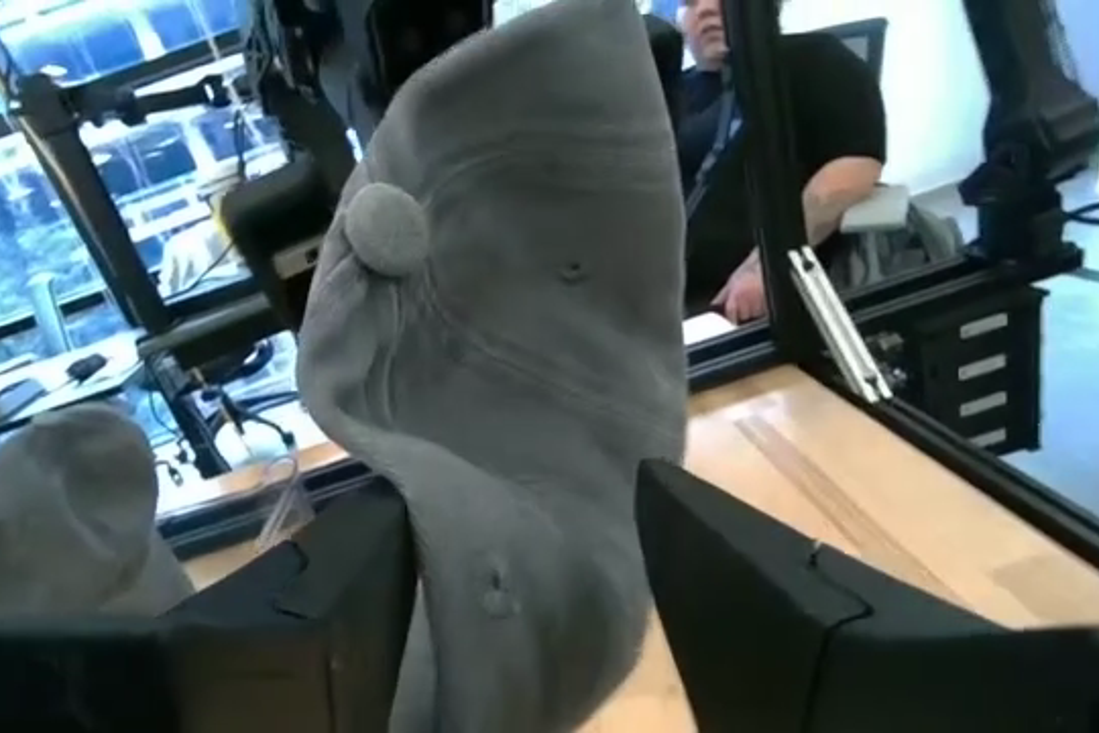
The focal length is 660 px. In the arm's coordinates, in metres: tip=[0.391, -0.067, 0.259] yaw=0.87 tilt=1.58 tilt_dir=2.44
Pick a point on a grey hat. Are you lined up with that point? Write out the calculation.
Grey hat: at (37, 542)
Going straight down, the gripper lands at: (553, 541)
Error right in the image ≈ -0.343 m
Error up in the image ≈ 0.269 m
Image right, in the arm's axes = (cos(yaw), sin(yaw)) = (cos(0.87), sin(0.87)) = (0.645, 0.764)
Image up, in the arm's axes = (-sin(yaw), cos(yaw)) = (-0.764, 0.645)
Move = error right × image right + error up × image up = -0.343 × (0.645, 0.764) + 0.269 × (-0.764, 0.645) = (-0.427, -0.089) m
New position = tip + move = (0.391, -0.067) + (-0.427, -0.089) = (-0.036, -0.156) m
Distance to move = √((-0.427)² + (-0.089)²) = 0.436 m
Lined up (within 0.02 m)? 0.436 ≥ 0.02, so no
